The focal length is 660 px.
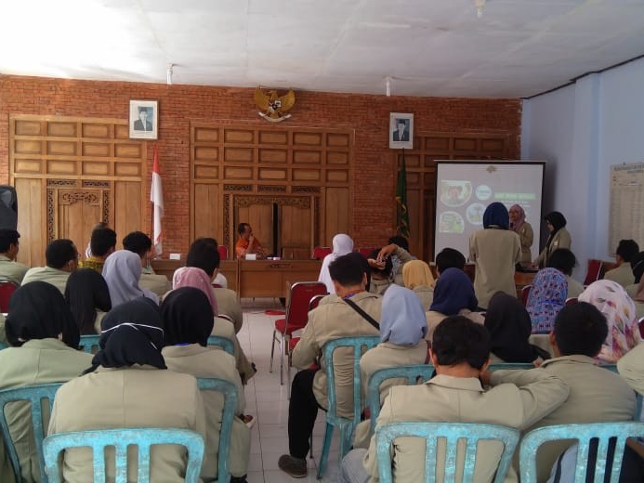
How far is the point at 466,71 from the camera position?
8.93 m

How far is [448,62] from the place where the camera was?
8426 mm

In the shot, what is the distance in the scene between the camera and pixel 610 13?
6047 mm

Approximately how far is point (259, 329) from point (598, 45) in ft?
16.7

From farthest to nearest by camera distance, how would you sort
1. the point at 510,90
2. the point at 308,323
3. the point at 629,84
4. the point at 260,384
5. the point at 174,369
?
the point at 510,90 → the point at 629,84 → the point at 260,384 → the point at 308,323 → the point at 174,369

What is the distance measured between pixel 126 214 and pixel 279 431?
280 inches

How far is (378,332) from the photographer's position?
11.9 feet

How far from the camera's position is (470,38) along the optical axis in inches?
282

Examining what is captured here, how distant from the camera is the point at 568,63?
8317 millimetres

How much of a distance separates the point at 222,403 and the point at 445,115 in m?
9.24

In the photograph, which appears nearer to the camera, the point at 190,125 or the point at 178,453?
the point at 178,453

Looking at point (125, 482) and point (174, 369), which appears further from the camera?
point (174, 369)

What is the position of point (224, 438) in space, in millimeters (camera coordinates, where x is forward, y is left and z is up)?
(2500, 364, -740)

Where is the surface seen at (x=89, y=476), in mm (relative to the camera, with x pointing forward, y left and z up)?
(1973, 679, -690)

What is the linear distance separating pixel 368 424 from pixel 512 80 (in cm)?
788

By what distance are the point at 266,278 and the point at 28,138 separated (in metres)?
4.41

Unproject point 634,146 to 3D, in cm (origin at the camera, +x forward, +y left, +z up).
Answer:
(806, -388, 118)

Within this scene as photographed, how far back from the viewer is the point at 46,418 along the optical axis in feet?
7.71

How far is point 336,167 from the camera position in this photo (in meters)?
11.0

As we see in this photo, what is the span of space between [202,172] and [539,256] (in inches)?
212

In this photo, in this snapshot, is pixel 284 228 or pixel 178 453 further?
pixel 284 228

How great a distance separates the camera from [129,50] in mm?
8218

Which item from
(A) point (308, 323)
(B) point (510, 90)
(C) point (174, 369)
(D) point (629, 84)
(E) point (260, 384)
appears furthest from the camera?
(B) point (510, 90)
